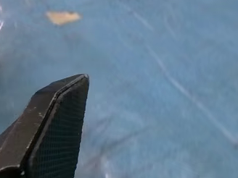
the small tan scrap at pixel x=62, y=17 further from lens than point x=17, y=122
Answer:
yes
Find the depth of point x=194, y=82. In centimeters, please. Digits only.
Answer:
20.4
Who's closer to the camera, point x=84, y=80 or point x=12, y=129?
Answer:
point x=12, y=129
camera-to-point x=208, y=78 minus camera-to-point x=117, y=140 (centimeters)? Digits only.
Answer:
3.1
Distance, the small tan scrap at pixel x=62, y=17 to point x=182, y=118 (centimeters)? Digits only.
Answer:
15.3
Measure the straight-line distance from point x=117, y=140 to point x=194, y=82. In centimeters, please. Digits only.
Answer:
7.1
